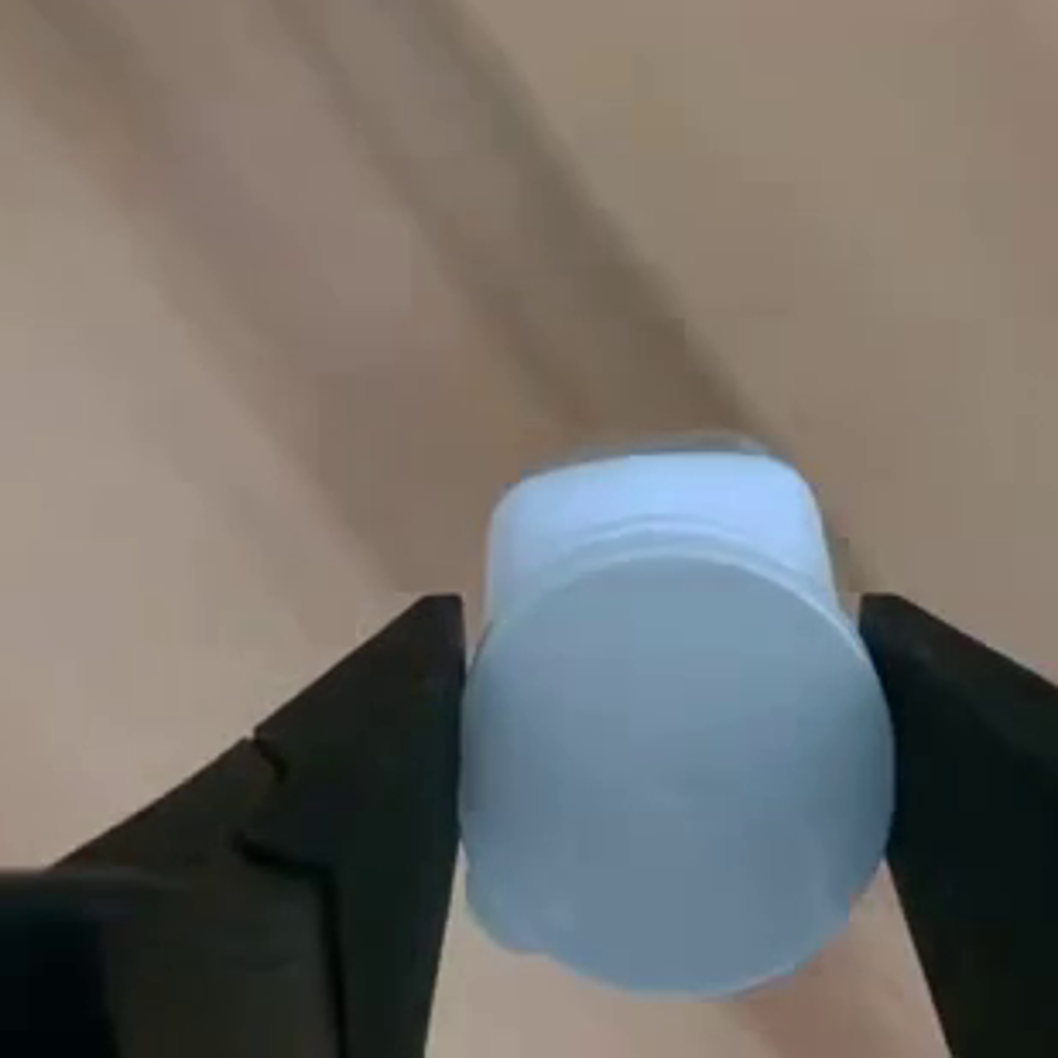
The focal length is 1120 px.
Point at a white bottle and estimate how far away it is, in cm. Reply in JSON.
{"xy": [662, 724], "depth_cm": 9.4}
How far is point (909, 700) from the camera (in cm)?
9.1
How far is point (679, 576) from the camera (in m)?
0.094
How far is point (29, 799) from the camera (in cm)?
23.7
